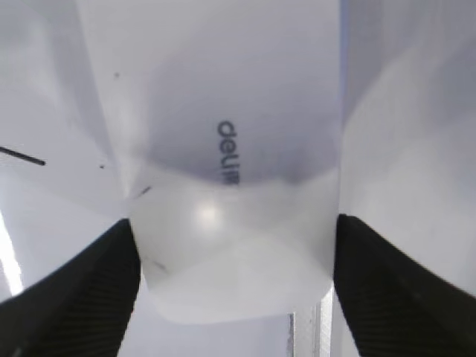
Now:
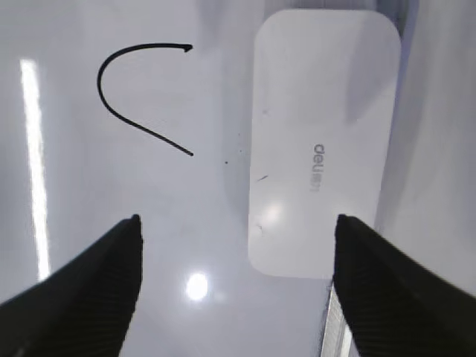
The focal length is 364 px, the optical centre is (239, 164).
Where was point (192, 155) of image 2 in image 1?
[43, 163]
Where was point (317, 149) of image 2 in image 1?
[222, 130]
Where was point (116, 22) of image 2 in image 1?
out of view
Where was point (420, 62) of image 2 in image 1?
out of view
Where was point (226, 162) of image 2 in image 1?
[101, 166]
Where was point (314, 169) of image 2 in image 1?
[224, 164]
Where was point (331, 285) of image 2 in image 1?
[289, 305]
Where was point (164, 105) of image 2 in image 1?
out of view
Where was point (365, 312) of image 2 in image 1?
on the gripper
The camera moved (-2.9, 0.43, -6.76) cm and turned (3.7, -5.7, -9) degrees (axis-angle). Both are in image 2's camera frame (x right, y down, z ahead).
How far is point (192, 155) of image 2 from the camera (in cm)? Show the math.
Same point in image 1: (43, 163)
Lens distortion: small
Without the rotation = (43, 163) rotated by (-3.7, 5.7, 9) degrees = (88, 159)
Shift in x = 88 - 192 = -104 px
Pixels from centre = 88 - 239 = -151 px
Depth = (focal length · move right - pixels from centre · move ahead) / shift = (364 · (-2.9) - (-151) · (-6.76)) / (-104) = (-1055.6 - 1020.76) / (-104) = -2076.36 / (-104) = 20.0 cm
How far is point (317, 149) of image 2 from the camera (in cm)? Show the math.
Same point in image 1: (222, 130)
Lens distortion: small
Without the rotation = (222, 130) rotated by (-3.7, 5.7, 9) degrees = (262, 154)
Shift in x = 262 - 317 = -55 px
Pixels from centre = 262 - 239 = 23 px
Depth = (focal length · move right - pixels from centre · move ahead) / shift = (364 · (-2.9) - 23 · (-6.76)) / (-55) = (-1055.6 - (-155.48)) / (-55) = -900.12 / (-55) = 16.4 cm
